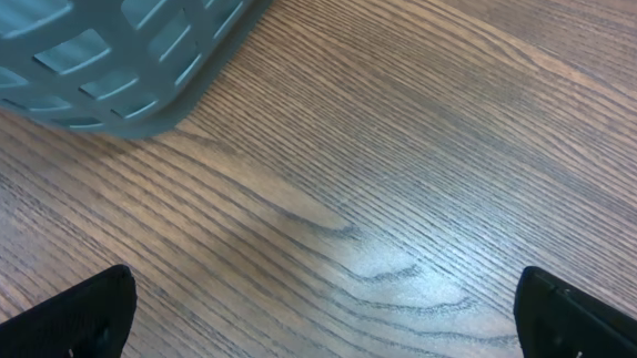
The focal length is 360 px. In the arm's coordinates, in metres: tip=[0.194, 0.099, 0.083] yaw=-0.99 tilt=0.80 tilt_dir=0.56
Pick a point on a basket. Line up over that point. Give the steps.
Basket: pixel (171, 3)
Spot straight below the gripper: (314, 286)
Gap right in the image ≈ -0.052 m
Gap up in the image ≈ 0.095 m
Image right, in the arm's axes = (cos(yaw), sin(yaw)) = (cos(-0.99), sin(-0.99)) = (0.549, -0.836)
Image up, in the arm's axes = (-sin(yaw), cos(yaw)) = (0.836, 0.549)
Move = gap right × image right + gap up × image up = -0.052 × (0.549, -0.836) + 0.095 × (0.836, 0.549) = (0.051, 0.096) m
Target = tip + move = (0.194, 0.099) + (0.051, 0.096) = (0.245, 0.195) m
Length of the move = √(0.051² + 0.096²) = 0.109 m
Lined up before moving (within 0.02 m)? 0.109 ≥ 0.02, so no
